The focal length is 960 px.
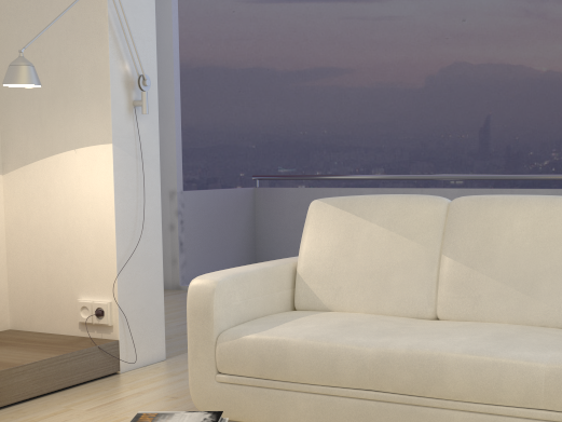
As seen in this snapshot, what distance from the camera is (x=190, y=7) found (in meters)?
10.8

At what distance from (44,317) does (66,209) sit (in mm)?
564

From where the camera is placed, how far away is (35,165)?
478cm

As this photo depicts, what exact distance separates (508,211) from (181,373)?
1.79 meters

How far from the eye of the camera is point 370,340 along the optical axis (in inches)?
131

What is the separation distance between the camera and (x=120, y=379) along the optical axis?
4.46 metres

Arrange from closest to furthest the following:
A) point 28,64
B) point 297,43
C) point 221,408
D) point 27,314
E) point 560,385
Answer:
point 560,385 < point 221,408 < point 28,64 < point 27,314 < point 297,43

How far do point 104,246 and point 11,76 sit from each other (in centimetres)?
100

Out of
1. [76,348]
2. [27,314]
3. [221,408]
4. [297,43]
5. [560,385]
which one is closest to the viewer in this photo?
[560,385]

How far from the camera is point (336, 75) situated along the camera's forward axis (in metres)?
11.2

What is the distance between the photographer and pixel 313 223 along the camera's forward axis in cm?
408

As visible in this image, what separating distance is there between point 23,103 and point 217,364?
192 cm

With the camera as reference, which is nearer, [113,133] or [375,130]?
[113,133]

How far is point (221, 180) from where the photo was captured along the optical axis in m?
11.0

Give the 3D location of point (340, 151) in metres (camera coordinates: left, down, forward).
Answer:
(-0.70, -0.69, 11.20)

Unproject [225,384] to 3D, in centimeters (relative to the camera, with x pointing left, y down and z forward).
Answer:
(21, 65, 358)

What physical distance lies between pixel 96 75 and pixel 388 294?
177 cm

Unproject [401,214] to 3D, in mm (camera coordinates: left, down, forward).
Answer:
(-492, 13, 3881)

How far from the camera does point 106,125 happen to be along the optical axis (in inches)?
178

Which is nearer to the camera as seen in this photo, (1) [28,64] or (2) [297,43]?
(1) [28,64]

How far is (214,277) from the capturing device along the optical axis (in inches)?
144

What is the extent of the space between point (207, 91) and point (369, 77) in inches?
74.3

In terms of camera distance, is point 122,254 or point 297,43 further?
point 297,43
